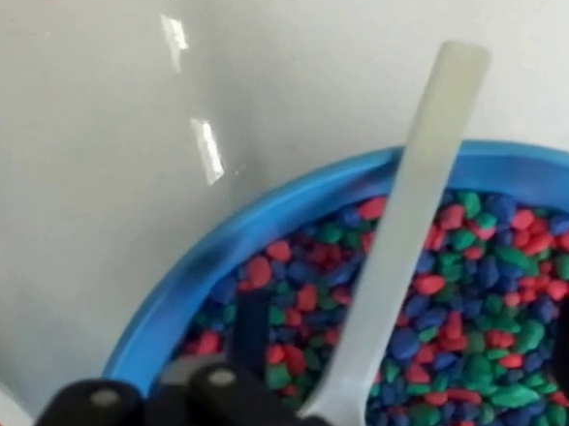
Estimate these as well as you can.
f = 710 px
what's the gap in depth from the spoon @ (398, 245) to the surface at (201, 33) 5.2 centimeters
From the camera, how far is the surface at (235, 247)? 16.6 centimeters
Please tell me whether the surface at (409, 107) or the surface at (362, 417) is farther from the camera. The surface at (409, 107)
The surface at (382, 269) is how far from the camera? 16.1 centimeters
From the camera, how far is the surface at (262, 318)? 14.6 centimeters
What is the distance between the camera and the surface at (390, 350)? 18.9 centimeters
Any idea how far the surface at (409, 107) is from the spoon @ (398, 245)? 7.1 centimeters
